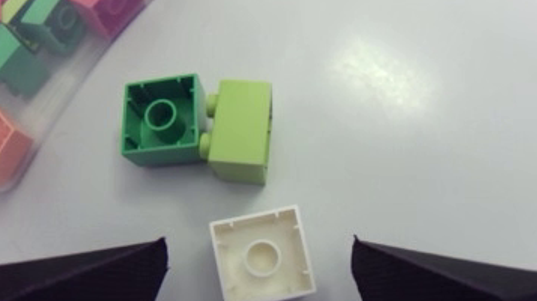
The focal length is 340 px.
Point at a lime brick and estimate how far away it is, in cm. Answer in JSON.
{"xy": [241, 130], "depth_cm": 11.6}
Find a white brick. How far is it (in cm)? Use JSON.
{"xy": [260, 259], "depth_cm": 11.5}
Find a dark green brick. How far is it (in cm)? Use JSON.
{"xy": [161, 124], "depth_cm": 14.1}
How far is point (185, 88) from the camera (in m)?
0.138
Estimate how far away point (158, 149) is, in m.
0.124
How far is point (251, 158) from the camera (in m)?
0.113
